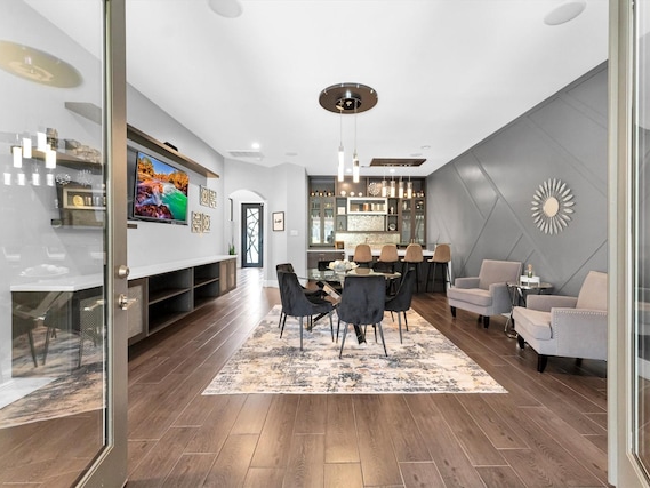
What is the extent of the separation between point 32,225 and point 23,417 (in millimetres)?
688

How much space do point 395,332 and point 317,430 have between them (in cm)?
215

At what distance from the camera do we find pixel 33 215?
123 cm

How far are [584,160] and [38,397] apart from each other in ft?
15.2

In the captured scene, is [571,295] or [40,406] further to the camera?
[571,295]

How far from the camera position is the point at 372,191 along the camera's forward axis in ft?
26.7

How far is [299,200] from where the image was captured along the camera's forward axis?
7323 mm

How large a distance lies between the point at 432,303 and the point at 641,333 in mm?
4390

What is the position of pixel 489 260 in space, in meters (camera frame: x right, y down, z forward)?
(2.72, 0.26, 4.84)

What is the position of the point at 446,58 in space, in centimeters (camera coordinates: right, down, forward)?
(117, -177, 284)

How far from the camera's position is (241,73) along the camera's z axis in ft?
10.7

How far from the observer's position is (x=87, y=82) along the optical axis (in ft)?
4.55

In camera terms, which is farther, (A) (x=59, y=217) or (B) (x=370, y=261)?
(B) (x=370, y=261)

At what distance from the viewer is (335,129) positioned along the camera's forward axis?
4.83 m

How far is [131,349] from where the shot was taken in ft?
11.1

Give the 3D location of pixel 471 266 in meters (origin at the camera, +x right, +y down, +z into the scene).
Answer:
(2.92, 0.45, 5.86)

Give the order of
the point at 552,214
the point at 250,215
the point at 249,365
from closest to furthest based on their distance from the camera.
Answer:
the point at 249,365 → the point at 552,214 → the point at 250,215

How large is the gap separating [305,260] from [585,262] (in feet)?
17.9

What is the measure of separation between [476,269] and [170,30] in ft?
18.5

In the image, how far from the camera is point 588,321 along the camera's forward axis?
245 cm

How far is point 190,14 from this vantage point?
2416 millimetres

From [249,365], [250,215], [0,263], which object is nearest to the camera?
[0,263]

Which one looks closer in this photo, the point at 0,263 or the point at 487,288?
the point at 0,263
